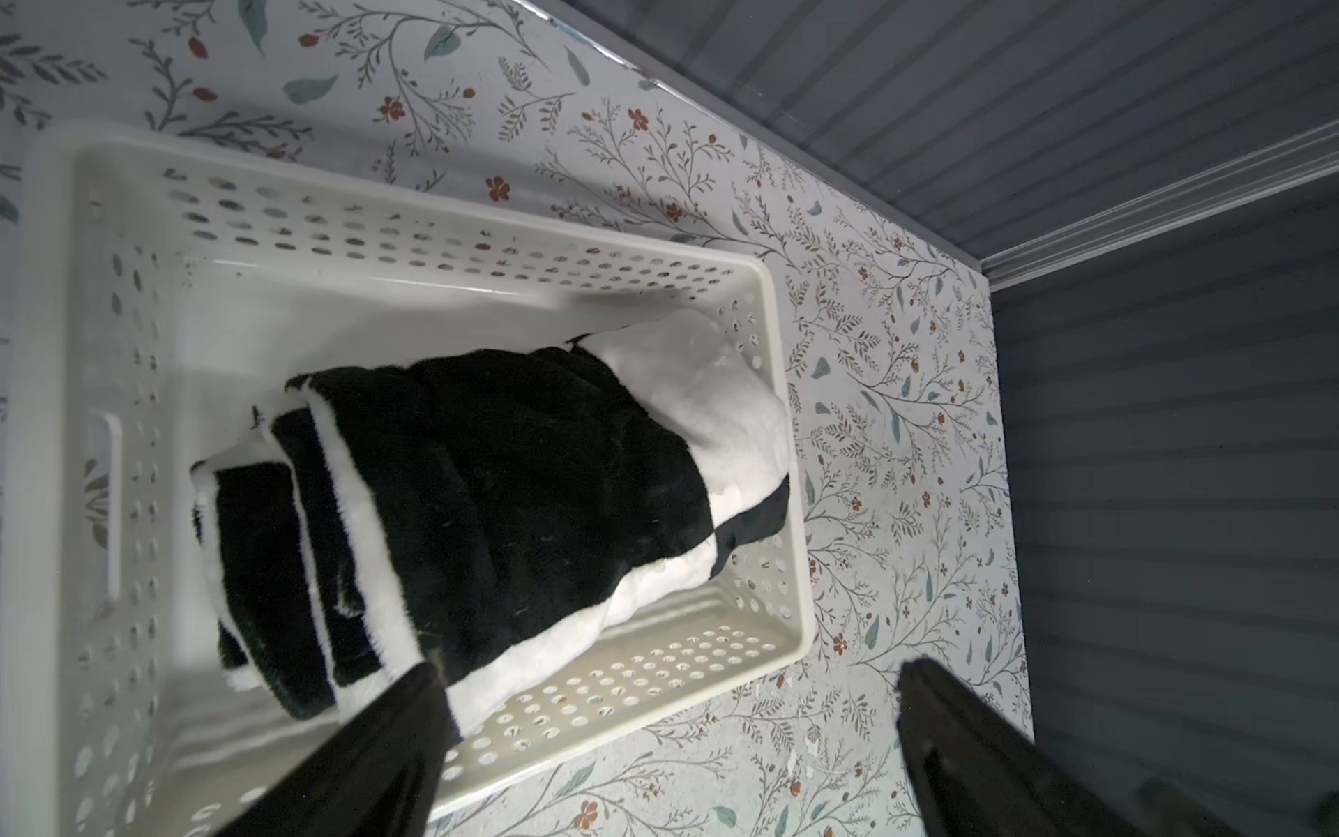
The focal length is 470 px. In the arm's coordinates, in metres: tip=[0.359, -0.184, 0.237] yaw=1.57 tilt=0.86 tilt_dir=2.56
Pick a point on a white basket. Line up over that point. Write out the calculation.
White basket: pixel (216, 271)
Going straight down, the gripper lands at: (516, 605)
Offset right in the image ≈ -0.132 m
Offset up in the image ≈ 0.147 m
Image right, in the arm's axes = (cos(yaw), sin(yaw)) = (cos(1.57), sin(1.57)) = (0.001, 1.000)
Image up, in the arm's axes = (-sin(yaw), cos(yaw)) = (-1.000, 0.001)
Move = offset right × image right + offset up × image up = -0.132 × (0.001, 1.000) + 0.147 × (-1.000, 0.001) = (-0.147, -0.132) m
Goal = tip + move = (0.359, -0.184) + (-0.147, -0.132) = (0.212, -0.316) m
Distance to move = √((-0.147)² + (-0.132)²) = 0.198 m
Already lined up (within 0.02 m)? 0.198 ≥ 0.02, so no
